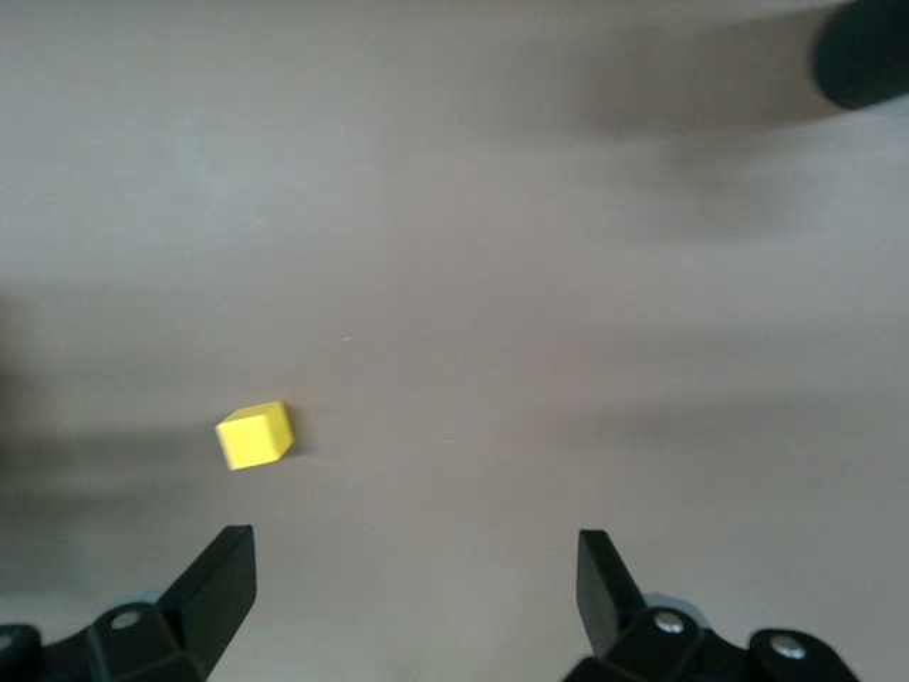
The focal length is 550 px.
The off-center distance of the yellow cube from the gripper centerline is 18.1 cm left.
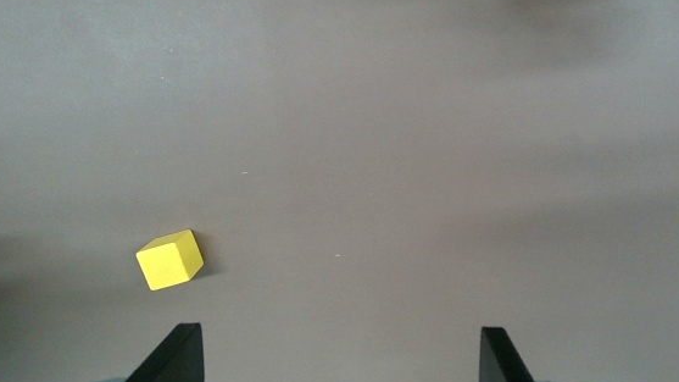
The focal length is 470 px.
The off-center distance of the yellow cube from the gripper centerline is 22.2 cm left.
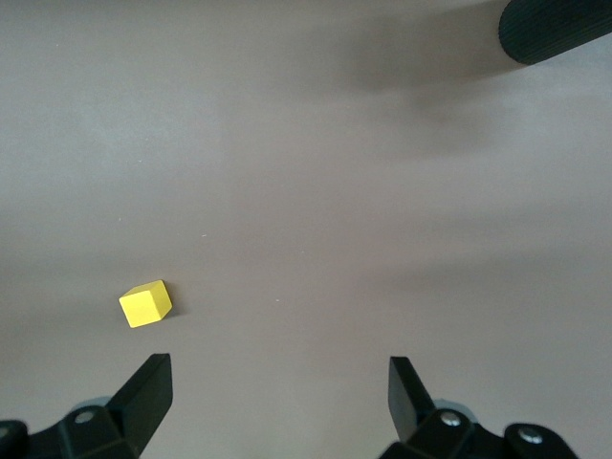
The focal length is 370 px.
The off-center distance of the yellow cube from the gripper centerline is 22.1 cm left.
